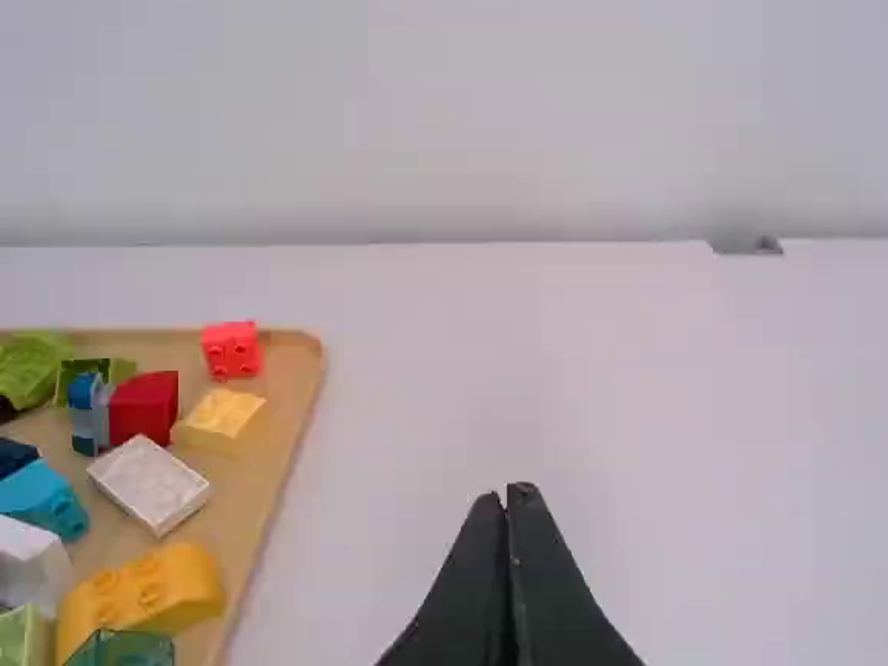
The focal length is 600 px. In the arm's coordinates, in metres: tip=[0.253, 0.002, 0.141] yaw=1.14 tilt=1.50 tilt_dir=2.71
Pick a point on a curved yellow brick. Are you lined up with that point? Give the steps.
Curved yellow brick: pixel (182, 583)
Where the gripper would land if it went straight down: below the picture
Error right in the picture ≈ -0.140 m
Error up in the picture ≈ 0.095 m
Picture right, in the arm's axes = (cos(yaw), sin(yaw)) = (cos(1.14), sin(1.14)) = (0.418, 0.909)
Picture up, in the arm's axes = (-sin(yaw), cos(yaw)) = (-0.909, 0.418)
Move = error right × picture right + error up × picture up = -0.140 × (0.418, 0.909) + 0.095 × (-0.909, 0.418) = (-0.145, -0.088) m
Goal = tip + move = (0.253, 0.002) + (-0.145, -0.088) = (0.108, -0.086) m
Distance to move = √((-0.145)² + (-0.088)²) = 0.170 m
Lined up (within 0.02 m)? 0.170 ≥ 0.02, so no
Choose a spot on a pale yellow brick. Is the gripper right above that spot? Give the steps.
Pale yellow brick: pixel (222, 417)
Where the gripper would land if it went straight down: below the picture
Error right in the picture ≈ -0.161 m
Error up in the picture ≈ 0.195 m
Picture right, in the arm's axes = (cos(yaw), sin(yaw)) = (cos(1.14), sin(1.14)) = (0.418, 0.909)
Picture up, in the arm's axes = (-sin(yaw), cos(yaw)) = (-0.909, 0.418)
Move = error right × picture right + error up × picture up = -0.161 × (0.418, 0.909) + 0.195 × (-0.909, 0.418) = (-0.245, -0.065) m
Goal = tip + move = (0.253, 0.002) + (-0.245, -0.065) = (0.008, -0.063) m
Distance to move = √((-0.245)² + (-0.065)²) = 0.253 m
Lined up (within 0.02 m)? 0.253 ≥ 0.02, so no
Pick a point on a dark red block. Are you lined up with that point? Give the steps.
Dark red block: pixel (145, 405)
Where the gripper would land if it went straight down: below the picture
Error right in the picture ≈ -0.200 m
Error up in the picture ≈ 0.190 m
Picture right, in the arm's axes = (cos(yaw), sin(yaw)) = (cos(1.14), sin(1.14)) = (0.418, 0.909)
Picture up, in the arm's axes = (-sin(yaw), cos(yaw)) = (-0.909, 0.418)
Move = error right × picture right + error up × picture up = -0.200 × (0.418, 0.909) + 0.190 × (-0.909, 0.418) = (-0.256, -0.102) m
Goal = tip + move = (0.253, 0.002) + (-0.256, -0.102) = (-0.003, -0.100) m
Distance to move = √((-0.256)² + (-0.102)²) = 0.276 m
Lined up (within 0.02 m)? 0.276 ≥ 0.02, so no
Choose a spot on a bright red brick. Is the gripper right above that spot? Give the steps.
Bright red brick: pixel (231, 349)
Where the gripper would land if it went straight down: below the picture
Error right in the picture ≈ -0.178 m
Error up in the picture ≈ 0.254 m
Picture right, in the arm's axes = (cos(yaw), sin(yaw)) = (cos(1.14), sin(1.14)) = (0.418, 0.909)
Picture up, in the arm's axes = (-sin(yaw), cos(yaw)) = (-0.909, 0.418)
Move = error right × picture right + error up × picture up = -0.178 × (0.418, 0.909) + 0.254 × (-0.909, 0.418) = (-0.305, -0.056) m
Goal = tip + move = (0.253, 0.002) + (-0.305, -0.056) = (-0.052, -0.054) m
Distance to move = √((-0.305)² + (-0.056)²) = 0.310 m
Lined up (within 0.02 m)? 0.310 ≥ 0.02, so no
